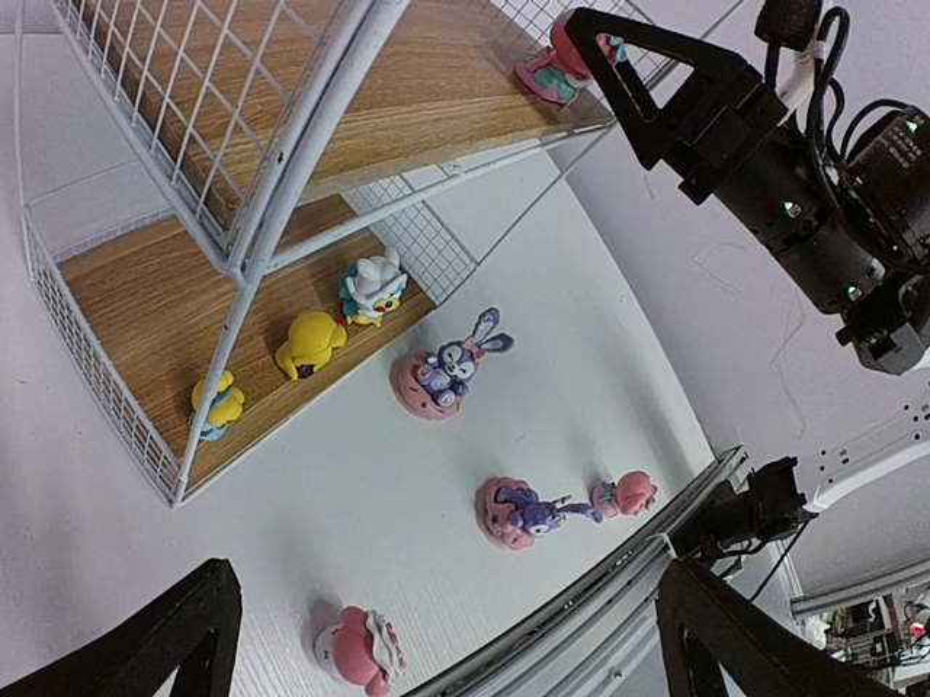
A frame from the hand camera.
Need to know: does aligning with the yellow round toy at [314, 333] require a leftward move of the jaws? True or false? True
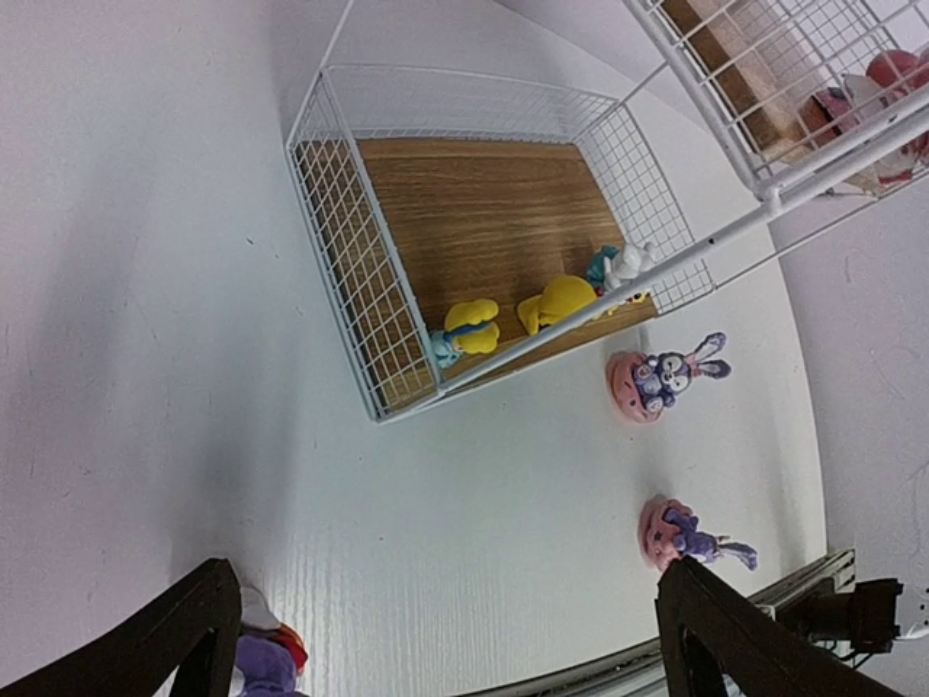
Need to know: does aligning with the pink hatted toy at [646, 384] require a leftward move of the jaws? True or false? False
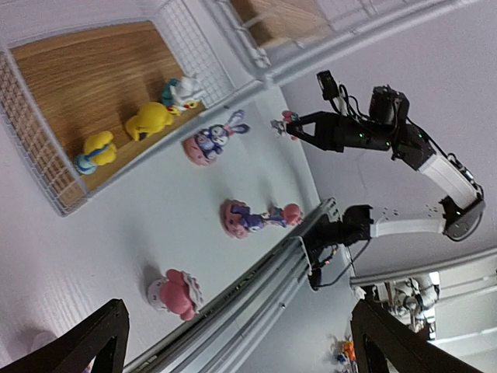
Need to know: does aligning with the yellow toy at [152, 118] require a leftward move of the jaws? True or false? True
